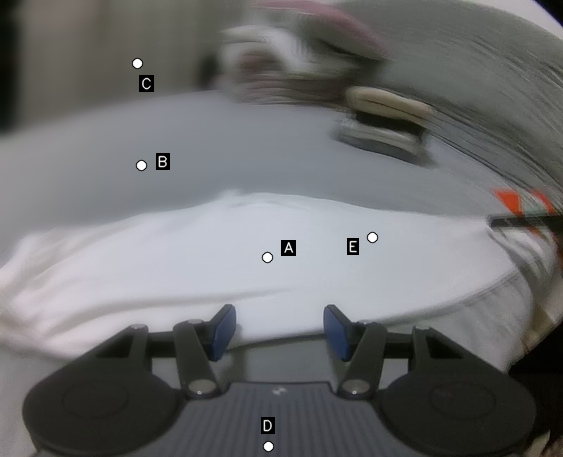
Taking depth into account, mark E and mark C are 244.6 cm apart.
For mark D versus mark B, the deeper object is mark B.
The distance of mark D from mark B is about 43.9 cm.
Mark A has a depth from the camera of 22.6 cm.
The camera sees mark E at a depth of 26.3 cm.
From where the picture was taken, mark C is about 160.3 cm away.
